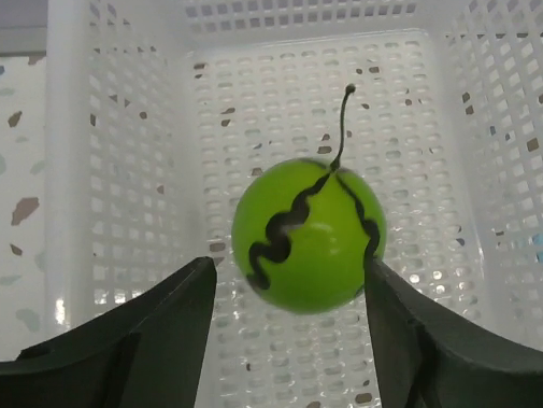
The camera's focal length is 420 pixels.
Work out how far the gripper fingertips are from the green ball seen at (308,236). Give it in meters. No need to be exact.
Around 0.04m.
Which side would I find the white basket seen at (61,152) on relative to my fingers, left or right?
Left.
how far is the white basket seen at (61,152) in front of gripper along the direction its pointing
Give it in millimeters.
Around 57mm.
